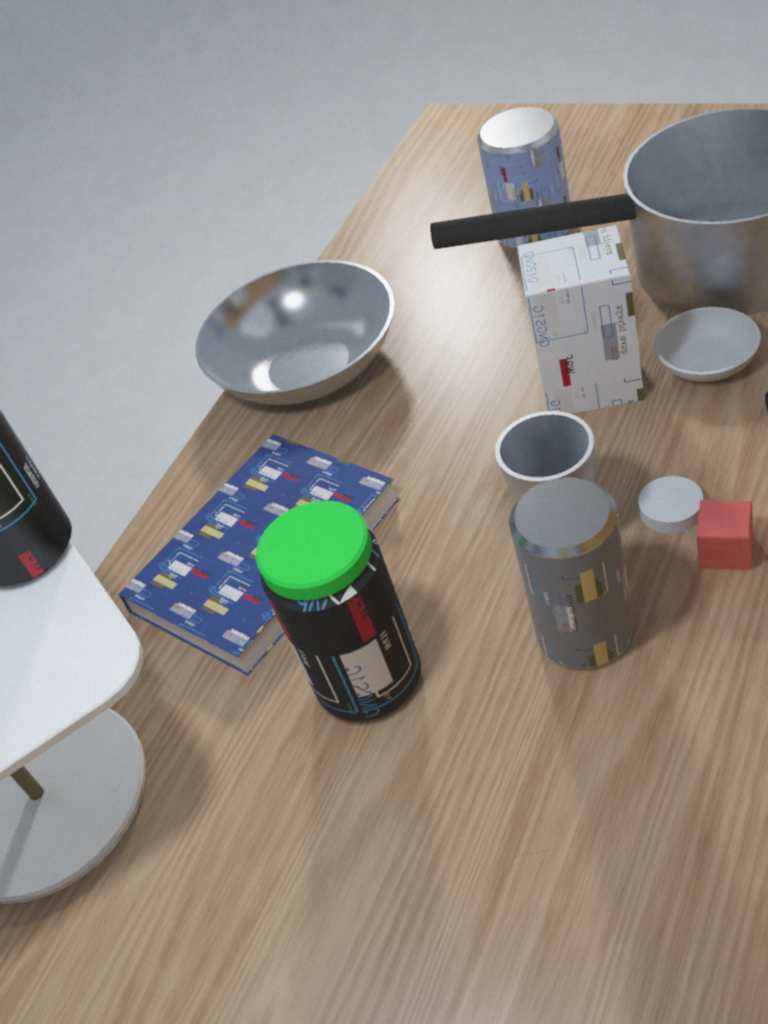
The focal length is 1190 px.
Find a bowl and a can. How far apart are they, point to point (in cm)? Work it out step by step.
Bowl: at (707, 343), depth ≈ 97.4 cm
Can: at (573, 571), depth ≈ 71.6 cm
Difference in the image plane ≈ 22.9 cm
Depth difference = 97.4 − 71.6 = 25.8 cm
Total distance = √(difference in the image plane² + depth difference²) = √(22.9² + 25.8²) = 34.5 cm
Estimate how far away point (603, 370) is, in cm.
92.9
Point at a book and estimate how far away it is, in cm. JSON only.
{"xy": [223, 539], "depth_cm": 92.4}
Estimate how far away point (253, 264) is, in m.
2.611
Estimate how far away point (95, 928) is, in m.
0.748
